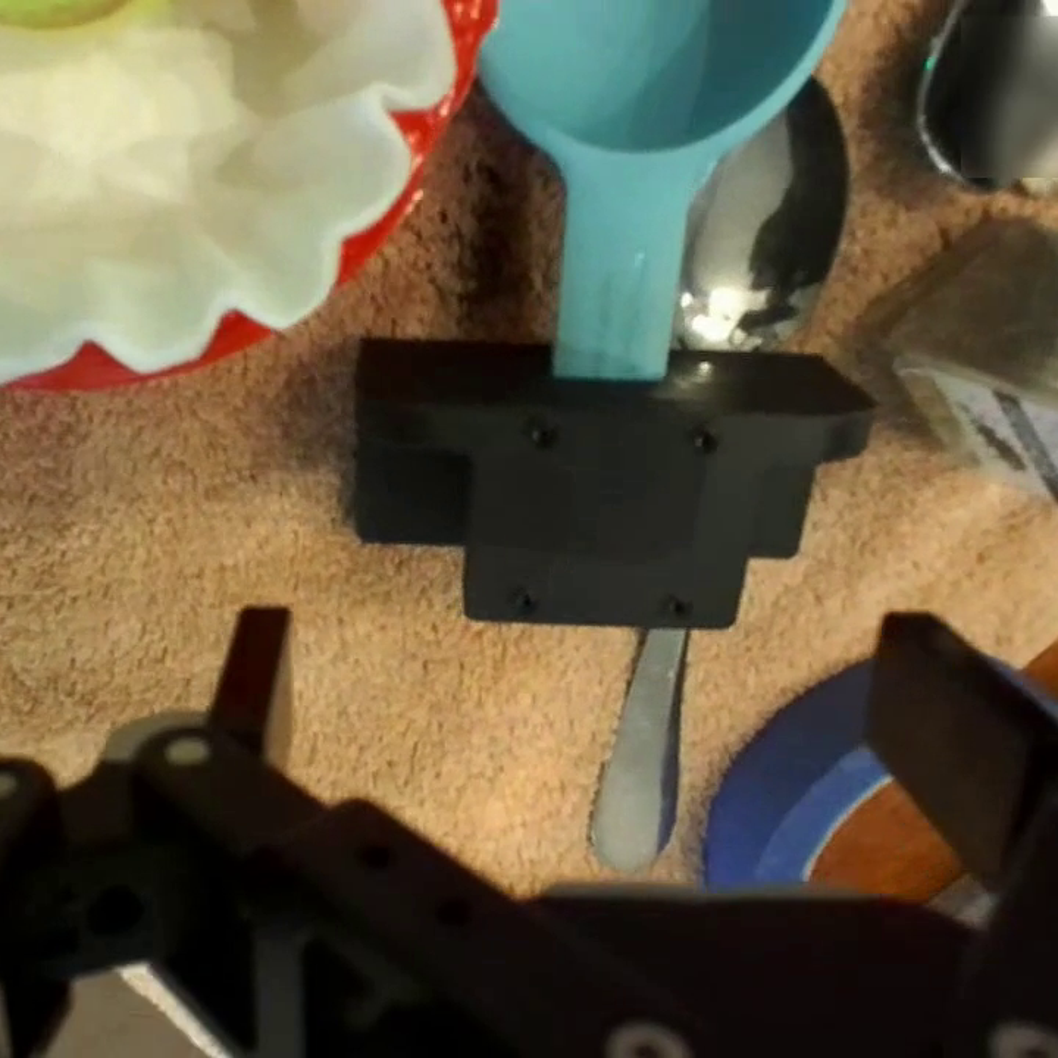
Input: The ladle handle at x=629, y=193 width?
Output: The ladle handle at x=629, y=193: about 0.022 m.
